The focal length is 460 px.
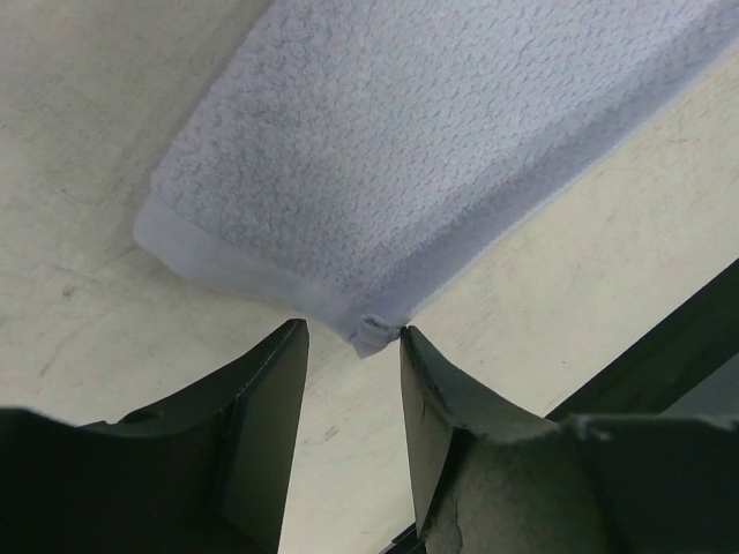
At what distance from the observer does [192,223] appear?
130 mm

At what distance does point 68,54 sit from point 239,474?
98 millimetres

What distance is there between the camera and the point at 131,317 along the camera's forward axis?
0.14 metres

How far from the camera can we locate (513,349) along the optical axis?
236mm

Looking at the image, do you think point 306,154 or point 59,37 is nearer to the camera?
point 59,37

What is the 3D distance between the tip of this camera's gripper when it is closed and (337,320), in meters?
0.02

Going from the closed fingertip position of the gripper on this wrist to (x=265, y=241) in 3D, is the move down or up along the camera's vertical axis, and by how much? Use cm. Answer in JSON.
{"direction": "up", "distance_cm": 3.0}

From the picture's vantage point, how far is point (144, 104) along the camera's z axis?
11.2 centimetres

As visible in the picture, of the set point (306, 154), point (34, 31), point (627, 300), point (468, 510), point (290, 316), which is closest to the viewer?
point (468, 510)

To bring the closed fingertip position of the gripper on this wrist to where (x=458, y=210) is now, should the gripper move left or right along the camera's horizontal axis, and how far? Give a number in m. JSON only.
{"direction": "right", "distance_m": 0.038}

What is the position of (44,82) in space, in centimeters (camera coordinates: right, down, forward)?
(-7.3, -4.5, 10.2)

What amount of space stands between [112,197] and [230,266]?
0.04 metres

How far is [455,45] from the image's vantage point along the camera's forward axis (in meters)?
0.13

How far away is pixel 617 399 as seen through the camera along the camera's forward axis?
0.33 m

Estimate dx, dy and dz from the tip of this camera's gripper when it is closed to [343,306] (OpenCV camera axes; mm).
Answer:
(-4, -8, 18)

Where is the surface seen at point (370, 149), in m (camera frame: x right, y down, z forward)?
(0.001, -0.040, 0.138)

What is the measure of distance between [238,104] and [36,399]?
11.6 cm

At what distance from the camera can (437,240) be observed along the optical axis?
0.543 feet

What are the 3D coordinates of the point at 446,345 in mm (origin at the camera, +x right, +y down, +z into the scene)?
(37, 30, 213)

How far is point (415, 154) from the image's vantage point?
144mm

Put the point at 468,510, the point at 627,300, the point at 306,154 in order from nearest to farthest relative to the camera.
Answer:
the point at 468,510 → the point at 306,154 → the point at 627,300

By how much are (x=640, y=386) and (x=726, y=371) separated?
4.76 inches

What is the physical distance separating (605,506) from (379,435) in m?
0.21

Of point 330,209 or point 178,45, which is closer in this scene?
point 178,45

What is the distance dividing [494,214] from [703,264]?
18.1cm

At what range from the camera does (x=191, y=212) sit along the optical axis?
0.422 feet

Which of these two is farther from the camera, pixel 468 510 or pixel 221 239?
pixel 221 239
